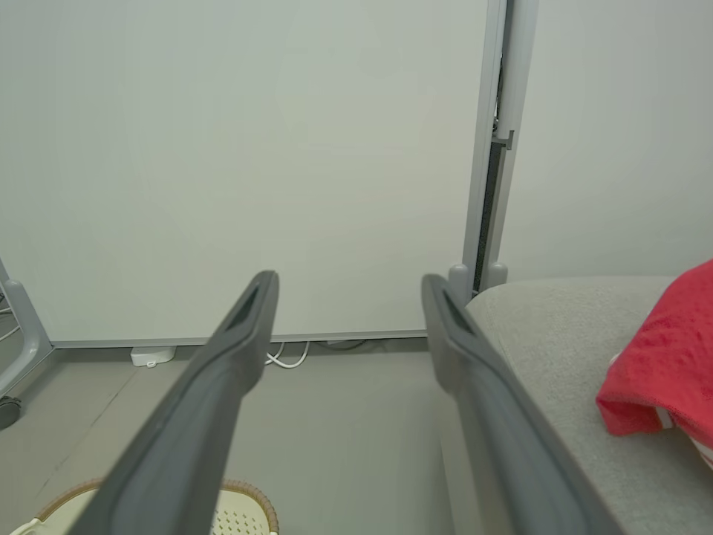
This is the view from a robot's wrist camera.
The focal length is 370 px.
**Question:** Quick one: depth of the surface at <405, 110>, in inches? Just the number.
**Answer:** 24.2

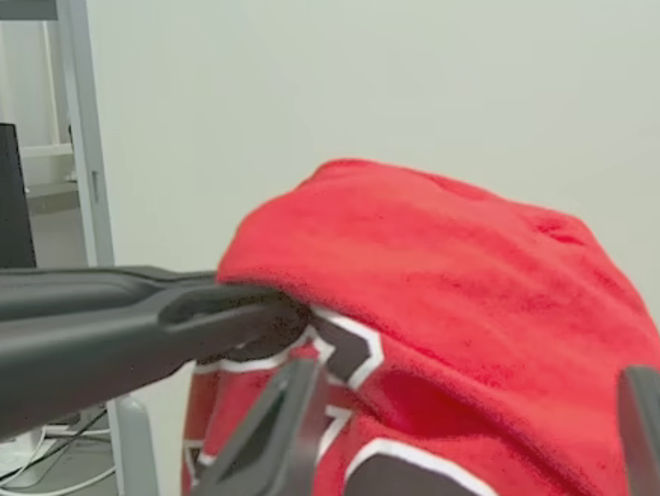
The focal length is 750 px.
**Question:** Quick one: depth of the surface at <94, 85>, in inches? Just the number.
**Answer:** 33.1

